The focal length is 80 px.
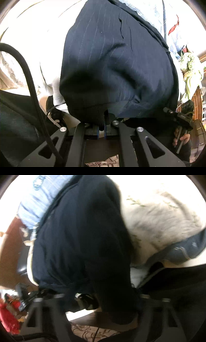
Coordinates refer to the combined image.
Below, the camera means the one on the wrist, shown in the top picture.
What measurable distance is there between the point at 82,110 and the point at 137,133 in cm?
5.9

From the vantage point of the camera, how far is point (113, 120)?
8.0 centimetres

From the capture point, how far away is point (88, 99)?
0.075 m

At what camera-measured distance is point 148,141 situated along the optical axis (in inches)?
1.87

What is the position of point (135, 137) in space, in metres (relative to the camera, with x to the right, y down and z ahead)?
(0.033, 0.049, 0.059)

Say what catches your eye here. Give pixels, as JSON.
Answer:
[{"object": "green patterned cloth", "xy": [190, 71]}, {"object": "light blue shirt", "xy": [166, 22]}, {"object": "dark navy pinstriped garment", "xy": [109, 61]}, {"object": "black cable", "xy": [29, 82]}]

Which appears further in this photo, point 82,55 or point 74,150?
point 82,55

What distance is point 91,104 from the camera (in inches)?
2.99

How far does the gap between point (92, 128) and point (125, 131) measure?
33mm

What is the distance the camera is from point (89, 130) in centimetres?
7.0

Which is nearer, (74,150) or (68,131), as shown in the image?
(74,150)

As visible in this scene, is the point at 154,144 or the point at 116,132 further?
the point at 116,132

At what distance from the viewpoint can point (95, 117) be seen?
3.05 inches

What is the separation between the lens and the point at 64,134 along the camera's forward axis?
5.5 centimetres

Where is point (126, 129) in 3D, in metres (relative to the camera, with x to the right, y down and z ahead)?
(0.023, 0.041, 0.064)

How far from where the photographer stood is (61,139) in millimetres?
48

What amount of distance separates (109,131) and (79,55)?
0.254 ft

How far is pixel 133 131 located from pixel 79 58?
0.086m
